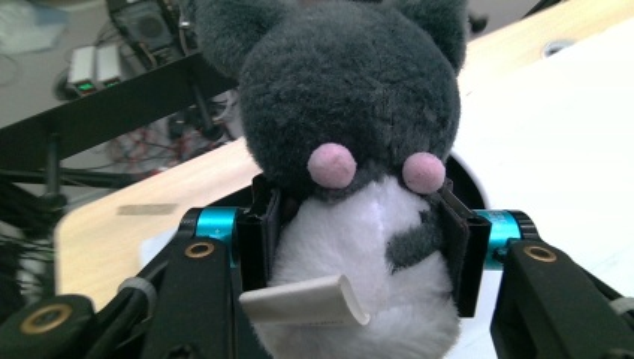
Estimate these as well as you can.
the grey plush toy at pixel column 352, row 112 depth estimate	7.6 cm.
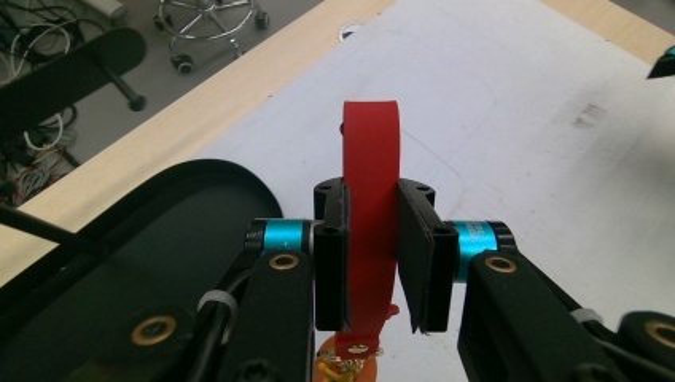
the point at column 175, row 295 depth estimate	30.8 cm.
